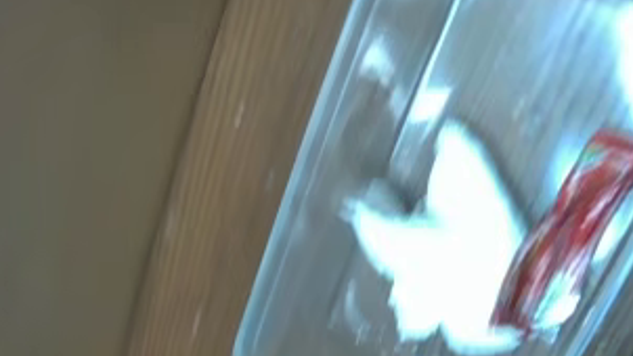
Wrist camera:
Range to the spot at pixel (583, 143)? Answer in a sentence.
Along the camera's viewing axis, the spot at pixel (583, 143) is 40.0 centimetres out.
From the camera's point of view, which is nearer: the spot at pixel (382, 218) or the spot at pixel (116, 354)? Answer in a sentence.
Between the spot at pixel (116, 354) and the spot at pixel (382, 218), the nearer to the camera turns out to be the spot at pixel (382, 218).
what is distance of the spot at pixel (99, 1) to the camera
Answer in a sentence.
From the viewpoint of this photo, the spot at pixel (99, 1) is 45.2 centimetres away.
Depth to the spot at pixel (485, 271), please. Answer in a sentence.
From the lens, the spot at pixel (485, 271) is about 41.8 centimetres away.
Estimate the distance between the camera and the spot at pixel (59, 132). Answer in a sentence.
The z-distance from the camera to the spot at pixel (59, 132) is 48.1 centimetres.
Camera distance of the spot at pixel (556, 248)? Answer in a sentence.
The spot at pixel (556, 248) appears at a camera distance of 39.0 centimetres.
